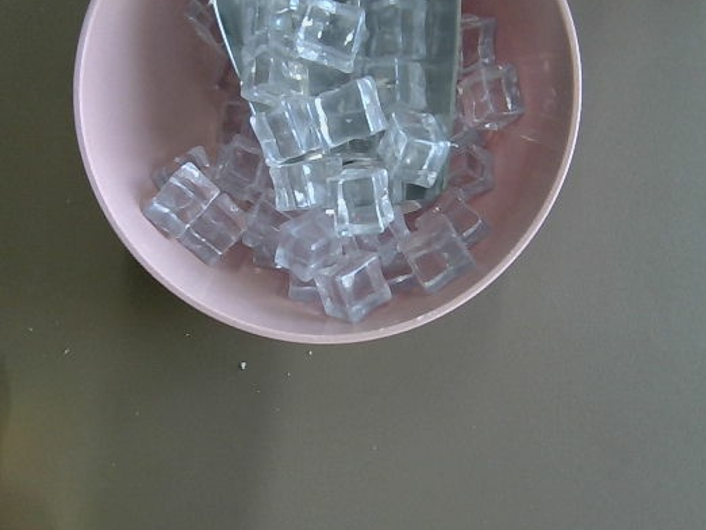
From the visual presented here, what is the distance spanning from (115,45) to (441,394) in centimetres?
23.6

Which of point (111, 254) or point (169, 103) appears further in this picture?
point (111, 254)

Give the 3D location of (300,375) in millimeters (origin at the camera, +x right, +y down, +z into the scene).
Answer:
(-29, 60, 342)

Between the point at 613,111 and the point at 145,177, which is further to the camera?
the point at 613,111

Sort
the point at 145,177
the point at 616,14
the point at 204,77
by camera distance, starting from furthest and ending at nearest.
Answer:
the point at 616,14, the point at 204,77, the point at 145,177

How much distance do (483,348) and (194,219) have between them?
0.554ft

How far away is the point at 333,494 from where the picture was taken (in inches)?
13.49

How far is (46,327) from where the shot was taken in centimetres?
34.2

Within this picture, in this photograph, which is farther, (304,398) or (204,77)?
(304,398)

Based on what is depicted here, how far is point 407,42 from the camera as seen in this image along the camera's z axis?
0.26 metres

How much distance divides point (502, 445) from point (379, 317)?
0.429ft

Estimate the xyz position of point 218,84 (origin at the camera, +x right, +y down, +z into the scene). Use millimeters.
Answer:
(-69, -93, 316)

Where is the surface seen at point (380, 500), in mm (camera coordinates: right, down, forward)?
(15, 128, 343)

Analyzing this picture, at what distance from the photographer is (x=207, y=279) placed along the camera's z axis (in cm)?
27.2

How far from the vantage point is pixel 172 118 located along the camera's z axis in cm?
30.2

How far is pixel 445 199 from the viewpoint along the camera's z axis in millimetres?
276

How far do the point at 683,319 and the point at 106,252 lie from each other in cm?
31.5

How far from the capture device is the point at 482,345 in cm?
34.2

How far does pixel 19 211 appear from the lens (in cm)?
34.2

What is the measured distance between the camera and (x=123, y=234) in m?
0.24

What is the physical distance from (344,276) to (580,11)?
20.5cm

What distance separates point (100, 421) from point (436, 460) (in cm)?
18.5

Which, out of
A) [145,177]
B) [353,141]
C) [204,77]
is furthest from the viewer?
[204,77]
